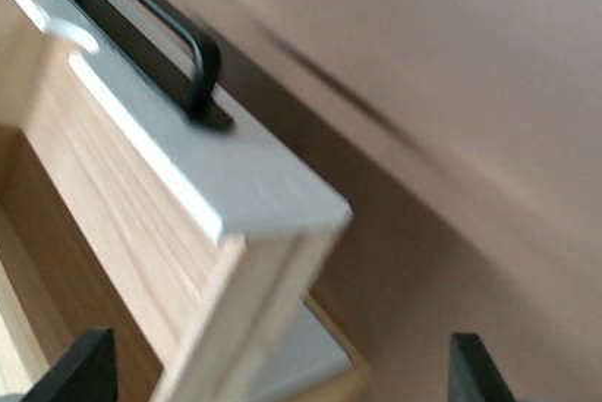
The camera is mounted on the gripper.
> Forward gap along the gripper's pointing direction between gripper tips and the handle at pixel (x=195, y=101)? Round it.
14 cm
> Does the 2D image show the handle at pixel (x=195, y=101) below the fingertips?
No
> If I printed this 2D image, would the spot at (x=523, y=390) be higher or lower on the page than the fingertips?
Lower
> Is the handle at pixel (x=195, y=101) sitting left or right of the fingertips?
Left
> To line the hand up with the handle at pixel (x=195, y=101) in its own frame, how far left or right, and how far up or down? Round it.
Left: 5 cm, up: 6 cm
